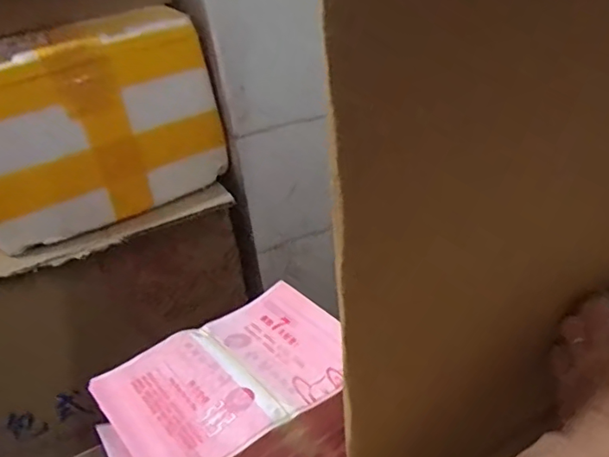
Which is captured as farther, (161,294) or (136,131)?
(161,294)

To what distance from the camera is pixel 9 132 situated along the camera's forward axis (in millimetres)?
533

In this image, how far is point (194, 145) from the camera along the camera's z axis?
2.099ft

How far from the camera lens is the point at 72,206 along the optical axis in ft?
1.914

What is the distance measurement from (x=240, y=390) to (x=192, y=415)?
0.111 ft

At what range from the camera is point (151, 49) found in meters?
0.554

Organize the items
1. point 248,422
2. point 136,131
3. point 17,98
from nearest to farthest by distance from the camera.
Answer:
point 248,422 → point 17,98 → point 136,131

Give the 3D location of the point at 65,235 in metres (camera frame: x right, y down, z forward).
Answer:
(-0.240, 0.010, 0.601)

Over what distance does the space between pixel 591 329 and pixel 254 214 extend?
0.416 meters

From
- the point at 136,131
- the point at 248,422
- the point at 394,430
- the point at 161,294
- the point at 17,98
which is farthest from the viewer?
the point at 161,294

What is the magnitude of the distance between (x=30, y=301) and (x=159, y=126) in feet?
0.703

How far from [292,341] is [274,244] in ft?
1.033

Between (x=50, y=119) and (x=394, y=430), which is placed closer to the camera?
(x=394, y=430)

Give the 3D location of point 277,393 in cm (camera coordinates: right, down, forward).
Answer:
(-1.7, 10.9, 36.3)

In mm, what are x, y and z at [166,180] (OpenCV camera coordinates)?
(-147, -48, 635)

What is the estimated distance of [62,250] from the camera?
22.99 inches

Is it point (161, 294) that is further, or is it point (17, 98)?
point (161, 294)

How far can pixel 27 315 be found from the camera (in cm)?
58.3

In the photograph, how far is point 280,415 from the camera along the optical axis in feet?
1.128

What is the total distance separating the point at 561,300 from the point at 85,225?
468mm

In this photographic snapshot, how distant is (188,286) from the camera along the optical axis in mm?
687

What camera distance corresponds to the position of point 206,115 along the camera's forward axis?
2.080 ft

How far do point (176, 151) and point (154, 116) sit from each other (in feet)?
0.156
